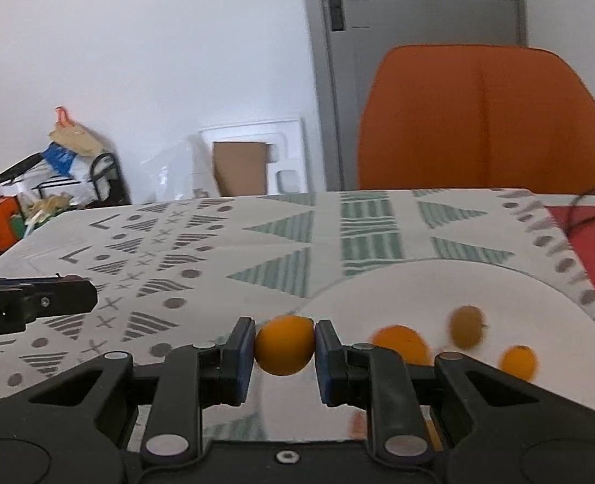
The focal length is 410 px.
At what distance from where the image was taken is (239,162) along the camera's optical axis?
5.572 ft

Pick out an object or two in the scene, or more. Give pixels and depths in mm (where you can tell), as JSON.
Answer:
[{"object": "orange kumquat", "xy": [286, 343], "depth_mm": 121}, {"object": "white plate", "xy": [522, 301], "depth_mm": 240}, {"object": "loose fruits", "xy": [402, 343]}]

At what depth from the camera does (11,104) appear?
1728mm

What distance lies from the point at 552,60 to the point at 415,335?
0.657m

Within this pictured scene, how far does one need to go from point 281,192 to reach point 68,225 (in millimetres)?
1279

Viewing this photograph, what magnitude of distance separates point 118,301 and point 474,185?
0.592 m

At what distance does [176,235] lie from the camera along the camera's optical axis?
0.440 meters

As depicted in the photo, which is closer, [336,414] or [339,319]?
[336,414]

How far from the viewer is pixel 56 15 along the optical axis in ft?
4.834

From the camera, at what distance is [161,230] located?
45.7cm

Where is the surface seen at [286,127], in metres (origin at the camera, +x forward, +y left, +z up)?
(1.624, 0.044, 0.469)

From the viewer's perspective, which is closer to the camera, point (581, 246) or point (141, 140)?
point (581, 246)

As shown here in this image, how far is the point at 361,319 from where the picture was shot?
26.1 centimetres

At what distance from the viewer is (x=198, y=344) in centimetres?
28.4

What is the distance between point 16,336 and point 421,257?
379mm

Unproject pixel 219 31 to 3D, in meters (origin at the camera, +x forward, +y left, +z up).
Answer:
(1.475, 0.313, 0.851)

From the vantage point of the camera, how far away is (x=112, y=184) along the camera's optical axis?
180.1cm

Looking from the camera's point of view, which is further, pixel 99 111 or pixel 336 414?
pixel 99 111
